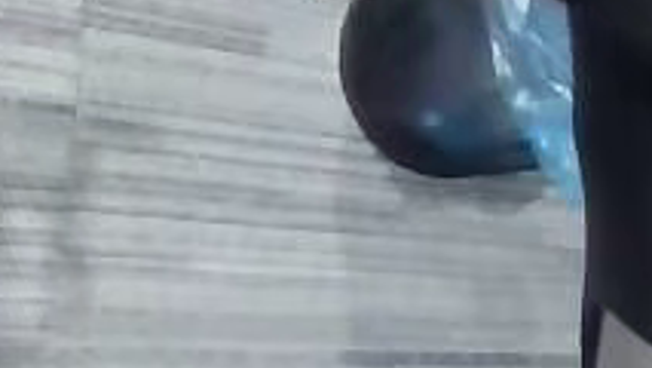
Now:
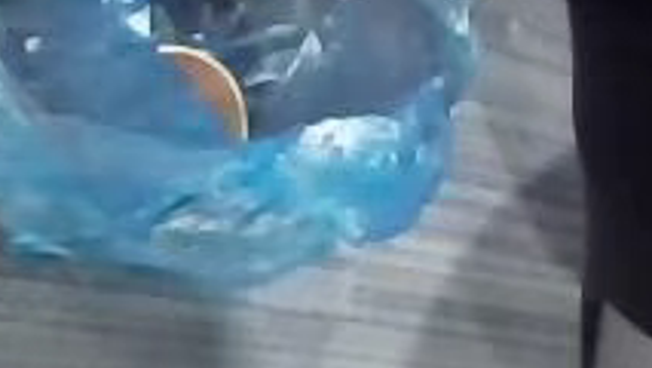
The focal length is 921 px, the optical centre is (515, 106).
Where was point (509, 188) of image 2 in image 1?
out of view
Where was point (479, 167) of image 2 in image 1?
out of view
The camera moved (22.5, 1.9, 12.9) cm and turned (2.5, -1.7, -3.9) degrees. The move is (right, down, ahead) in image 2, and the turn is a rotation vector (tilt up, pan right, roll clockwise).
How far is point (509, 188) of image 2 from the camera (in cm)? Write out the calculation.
Match in image 1: out of view, so can't triangulate
Estimated depth ≈ 71.3 cm
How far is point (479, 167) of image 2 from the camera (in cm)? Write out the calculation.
Match in image 1: out of view, so can't triangulate
Estimated depth ≈ 70.0 cm
